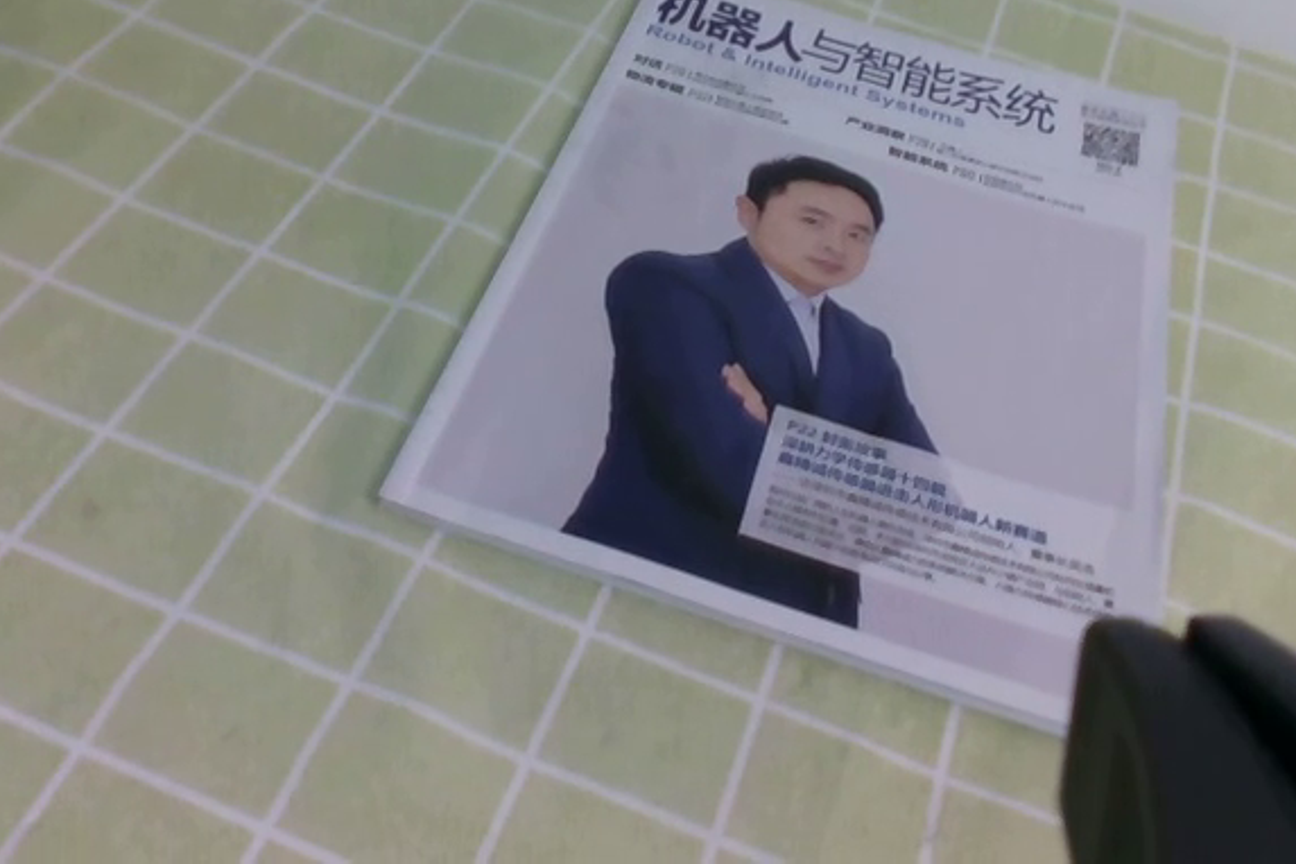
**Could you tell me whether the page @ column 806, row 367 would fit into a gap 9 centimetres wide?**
no

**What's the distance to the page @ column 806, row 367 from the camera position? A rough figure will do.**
42 centimetres

